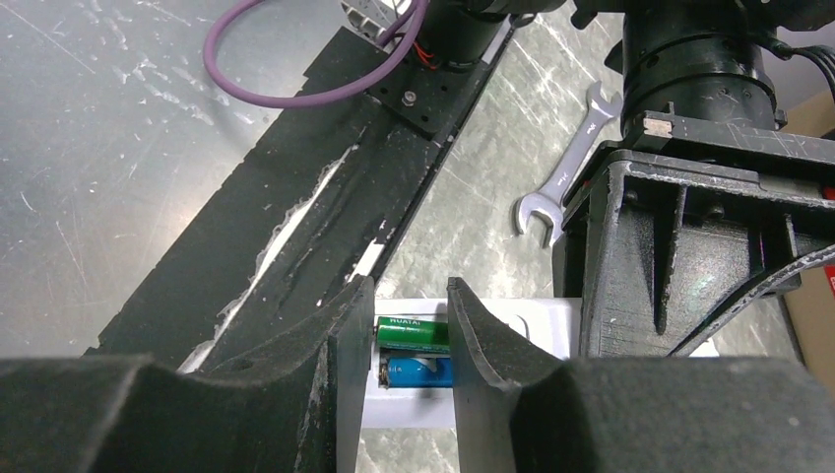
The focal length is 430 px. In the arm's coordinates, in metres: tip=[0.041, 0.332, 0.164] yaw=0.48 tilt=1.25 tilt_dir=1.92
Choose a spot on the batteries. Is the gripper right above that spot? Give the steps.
Batteries: at (414, 333)
Where the gripper would land: (406, 289)
Gap right in the image ≈ 0.001 m
Gap up in the image ≈ -0.015 m
Image right, in the arm's axes = (cos(yaw), sin(yaw)) = (cos(0.48), sin(0.48)) = (0.887, 0.462)
Image up, in the arm's axes = (-sin(yaw), cos(yaw)) = (-0.462, 0.887)
Move = gap right × image right + gap up × image up = 0.001 × (0.887, 0.462) + (-0.015) × (-0.462, 0.887) = (0.008, -0.013) m
New position = tip + move = (0.041, 0.332) + (0.008, -0.013) = (0.049, 0.319) m
Length of the move = √(0.008² + (-0.013)²) = 0.015 m
Lined up (within 0.02 m)? 0.015 < 0.02, so yes
